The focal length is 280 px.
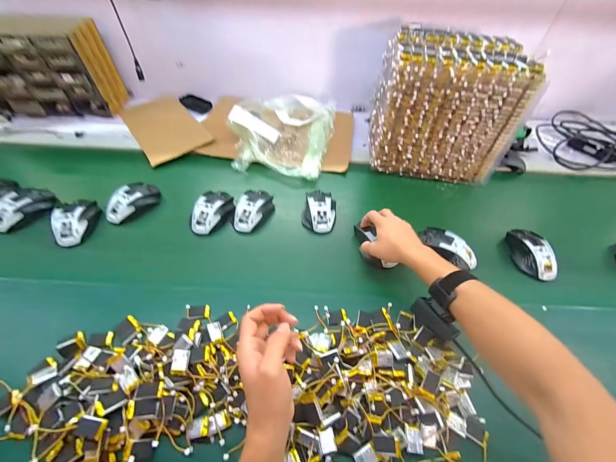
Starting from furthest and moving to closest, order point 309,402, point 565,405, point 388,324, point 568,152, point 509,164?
point 568,152 > point 509,164 > point 388,324 > point 309,402 > point 565,405

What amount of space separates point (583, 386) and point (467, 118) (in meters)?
0.534

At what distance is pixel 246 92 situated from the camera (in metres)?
0.977

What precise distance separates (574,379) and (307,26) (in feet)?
3.285

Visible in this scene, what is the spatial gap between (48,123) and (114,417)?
883mm

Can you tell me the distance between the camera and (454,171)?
708 millimetres

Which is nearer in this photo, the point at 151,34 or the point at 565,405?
the point at 565,405

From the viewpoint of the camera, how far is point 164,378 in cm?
37.6

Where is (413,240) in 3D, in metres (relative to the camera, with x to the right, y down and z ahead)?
(0.179, 0.016, 0.476)

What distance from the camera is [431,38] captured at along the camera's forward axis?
0.649 metres

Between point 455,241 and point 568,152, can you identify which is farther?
point 568,152

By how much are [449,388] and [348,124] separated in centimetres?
68.9

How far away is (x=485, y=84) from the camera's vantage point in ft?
1.826

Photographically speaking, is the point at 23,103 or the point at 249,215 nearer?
the point at 249,215

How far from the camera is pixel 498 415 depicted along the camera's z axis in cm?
39.7

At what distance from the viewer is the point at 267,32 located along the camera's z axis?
866mm

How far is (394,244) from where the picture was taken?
1.515ft

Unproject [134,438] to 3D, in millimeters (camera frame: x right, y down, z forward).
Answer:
(-215, 256, 346)

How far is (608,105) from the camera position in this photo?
39.50 inches

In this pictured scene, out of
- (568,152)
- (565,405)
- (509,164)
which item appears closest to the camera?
(565,405)

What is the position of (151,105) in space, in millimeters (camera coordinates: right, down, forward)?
(-529, -423, 944)

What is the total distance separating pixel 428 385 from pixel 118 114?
1052mm

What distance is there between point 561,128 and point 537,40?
0.302 m
